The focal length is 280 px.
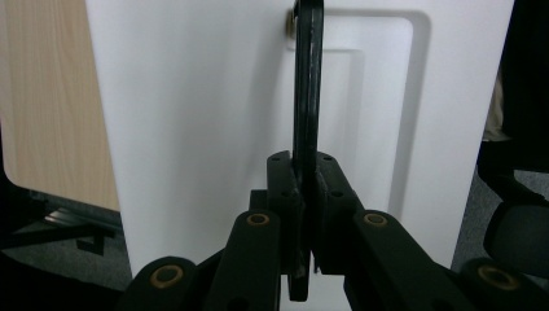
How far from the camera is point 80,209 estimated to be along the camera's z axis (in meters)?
1.277

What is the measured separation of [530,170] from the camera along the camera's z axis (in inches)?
19.31

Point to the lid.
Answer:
(194, 130)

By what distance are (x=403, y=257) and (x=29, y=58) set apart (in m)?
0.516

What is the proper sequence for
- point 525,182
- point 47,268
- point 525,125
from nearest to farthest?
1. point 525,125
2. point 525,182
3. point 47,268

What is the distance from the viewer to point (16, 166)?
17.27 inches

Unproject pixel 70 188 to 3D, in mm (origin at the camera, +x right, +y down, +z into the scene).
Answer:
(-317, 51, 433)

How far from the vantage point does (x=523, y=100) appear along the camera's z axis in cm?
37.8

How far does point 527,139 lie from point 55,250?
181.1 cm

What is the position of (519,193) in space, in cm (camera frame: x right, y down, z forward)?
(42.5, 6.6, 48.3)

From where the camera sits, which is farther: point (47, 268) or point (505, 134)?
point (47, 268)

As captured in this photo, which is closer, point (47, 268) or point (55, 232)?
point (55, 232)

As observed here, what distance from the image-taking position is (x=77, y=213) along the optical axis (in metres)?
1.286

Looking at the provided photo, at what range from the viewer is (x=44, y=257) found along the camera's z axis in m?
1.391

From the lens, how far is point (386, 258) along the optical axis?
0.197 feet

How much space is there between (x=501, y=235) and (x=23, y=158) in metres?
0.683

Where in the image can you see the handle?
[308,97]

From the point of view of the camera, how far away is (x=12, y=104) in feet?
1.344

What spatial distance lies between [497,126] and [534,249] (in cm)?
17.2
